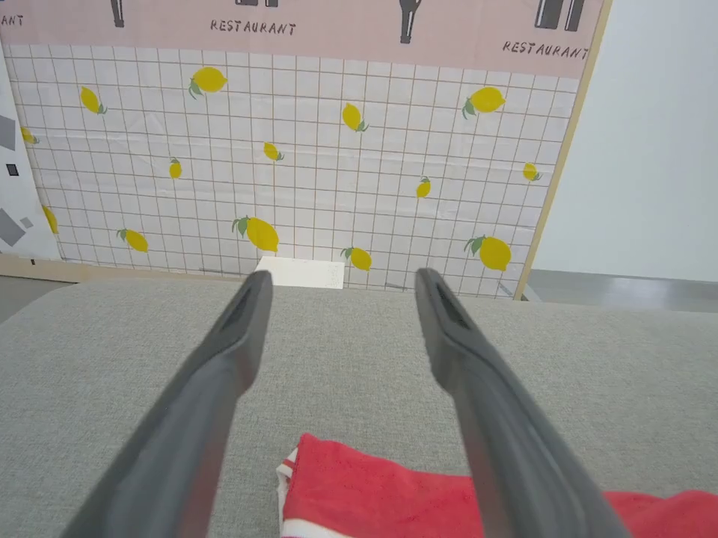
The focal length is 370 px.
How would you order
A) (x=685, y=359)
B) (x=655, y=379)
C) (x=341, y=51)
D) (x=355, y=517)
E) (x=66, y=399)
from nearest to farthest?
(x=355, y=517) → (x=66, y=399) → (x=655, y=379) → (x=685, y=359) → (x=341, y=51)

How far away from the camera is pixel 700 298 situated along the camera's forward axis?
1234 millimetres

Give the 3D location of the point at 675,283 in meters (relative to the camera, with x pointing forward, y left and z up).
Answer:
(1.205, -1.004, -0.046)

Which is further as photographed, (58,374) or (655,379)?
(655,379)

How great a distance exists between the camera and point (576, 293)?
1215mm

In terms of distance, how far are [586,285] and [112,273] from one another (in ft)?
4.726

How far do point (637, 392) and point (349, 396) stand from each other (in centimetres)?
24.2

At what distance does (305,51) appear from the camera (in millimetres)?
719

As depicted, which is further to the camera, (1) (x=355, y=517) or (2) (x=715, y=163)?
(2) (x=715, y=163)

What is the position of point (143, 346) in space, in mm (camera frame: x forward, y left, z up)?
(312, 193, -69)

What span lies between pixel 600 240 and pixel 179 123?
47.23 inches

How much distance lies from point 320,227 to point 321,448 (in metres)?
0.726

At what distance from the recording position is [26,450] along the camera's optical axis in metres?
0.215

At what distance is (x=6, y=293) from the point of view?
92.9 centimetres

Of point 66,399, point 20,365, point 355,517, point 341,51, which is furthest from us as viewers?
point 341,51

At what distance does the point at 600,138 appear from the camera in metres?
0.982

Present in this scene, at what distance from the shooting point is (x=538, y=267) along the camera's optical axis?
1.164 metres

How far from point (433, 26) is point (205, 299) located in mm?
683

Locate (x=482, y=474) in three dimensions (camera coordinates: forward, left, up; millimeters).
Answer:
(67, -22, -36)

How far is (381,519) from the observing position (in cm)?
19.4

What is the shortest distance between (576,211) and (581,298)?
0.313m

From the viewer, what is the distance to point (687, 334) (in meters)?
0.418

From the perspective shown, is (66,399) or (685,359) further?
(685,359)
